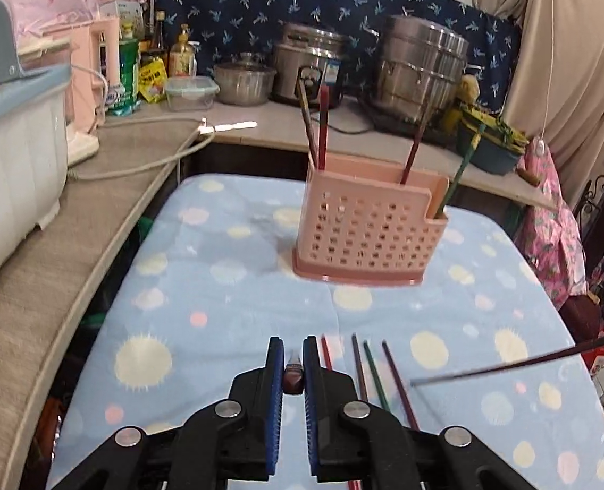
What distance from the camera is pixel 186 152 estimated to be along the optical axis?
508 millimetres

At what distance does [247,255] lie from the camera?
0.44 meters

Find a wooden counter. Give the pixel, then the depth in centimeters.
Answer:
(25, 299), 23.4 centimeters

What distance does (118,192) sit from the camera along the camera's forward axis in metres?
0.40

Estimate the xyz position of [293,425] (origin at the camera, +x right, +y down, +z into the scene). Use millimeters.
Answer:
(-7, 165, 266)

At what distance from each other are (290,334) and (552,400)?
36.7 cm

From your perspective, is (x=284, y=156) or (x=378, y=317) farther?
(x=284, y=156)

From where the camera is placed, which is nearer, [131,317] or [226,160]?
[131,317]

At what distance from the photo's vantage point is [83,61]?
46.0 centimetres

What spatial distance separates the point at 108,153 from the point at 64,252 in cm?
27.2

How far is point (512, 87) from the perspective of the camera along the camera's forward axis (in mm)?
1008

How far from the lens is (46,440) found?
0.21m

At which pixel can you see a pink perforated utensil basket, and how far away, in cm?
(369,230), 38.1 cm

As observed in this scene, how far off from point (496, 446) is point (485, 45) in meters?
1.36

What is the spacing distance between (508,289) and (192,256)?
0.50 m

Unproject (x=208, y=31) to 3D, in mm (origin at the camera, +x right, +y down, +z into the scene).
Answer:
(-353, -836, 1034)

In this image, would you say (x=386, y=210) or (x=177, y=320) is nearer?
(x=177, y=320)

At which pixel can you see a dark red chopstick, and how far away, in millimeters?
[293, 377], 113 millimeters

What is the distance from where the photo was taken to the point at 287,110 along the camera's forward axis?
0.93 metres

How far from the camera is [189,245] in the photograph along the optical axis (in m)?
0.44
